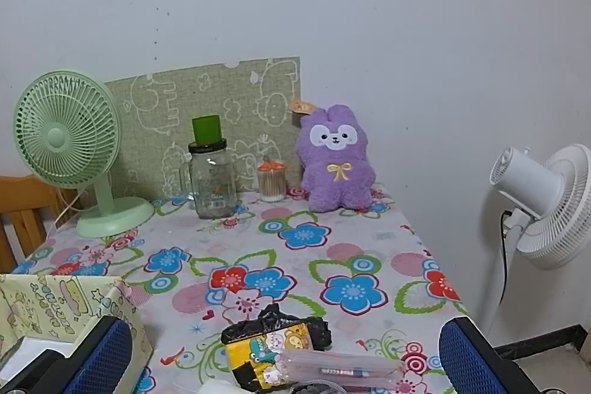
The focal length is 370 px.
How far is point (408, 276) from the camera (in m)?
0.450
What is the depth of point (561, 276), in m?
0.930
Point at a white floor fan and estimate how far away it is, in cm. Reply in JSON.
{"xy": [552, 212], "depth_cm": 60.6}
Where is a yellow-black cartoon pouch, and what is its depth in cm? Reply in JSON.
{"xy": [268, 352], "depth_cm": 29.9}
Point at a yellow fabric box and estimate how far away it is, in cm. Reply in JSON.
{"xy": [51, 301], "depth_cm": 32.7}
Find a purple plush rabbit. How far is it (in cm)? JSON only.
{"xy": [337, 158], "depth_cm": 65.5}
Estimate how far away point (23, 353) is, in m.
0.331
